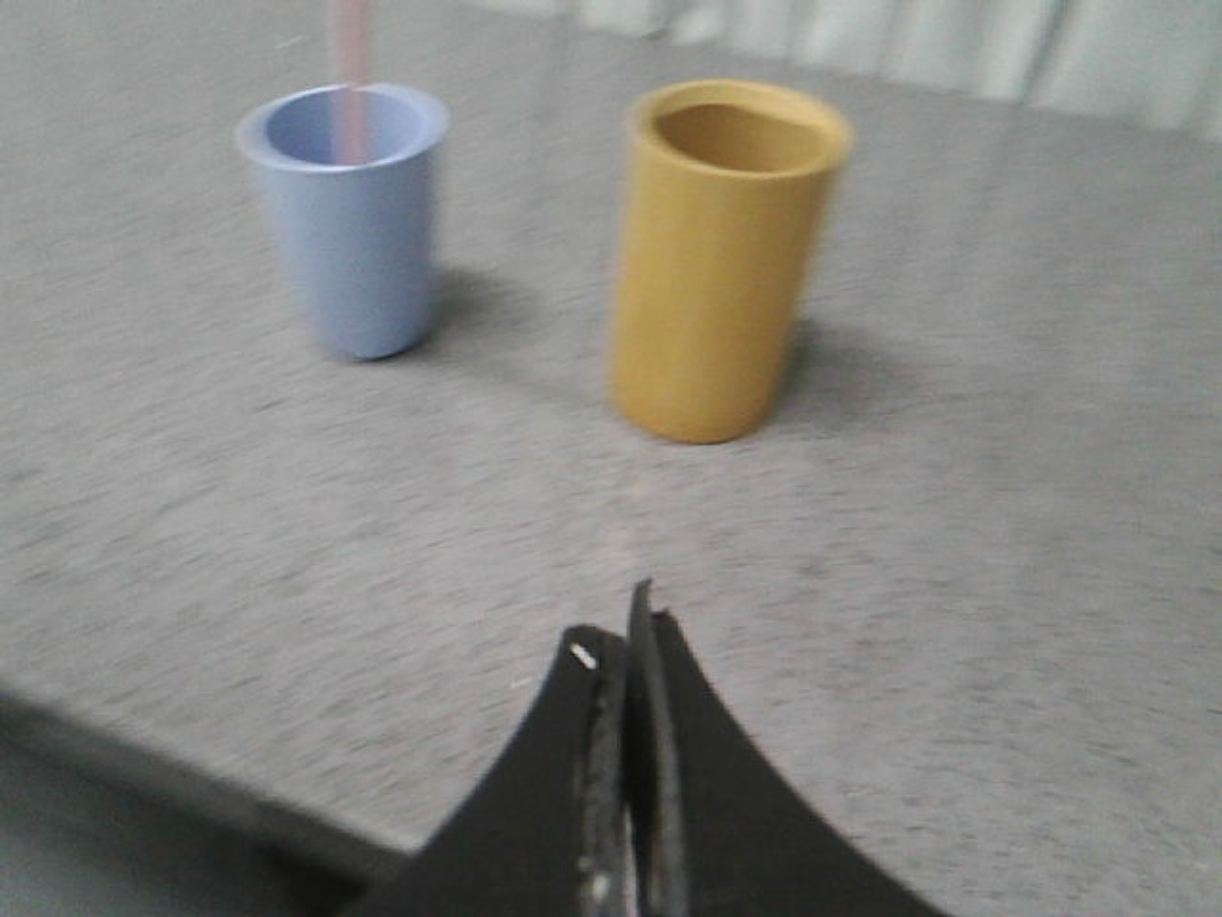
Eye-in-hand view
Not the length, the width: how wide is the cup at <690, 329>, in m?
My estimate is 0.074 metres.

So how long's the cup at <690, 329>, in m?
It's 0.148 metres long.

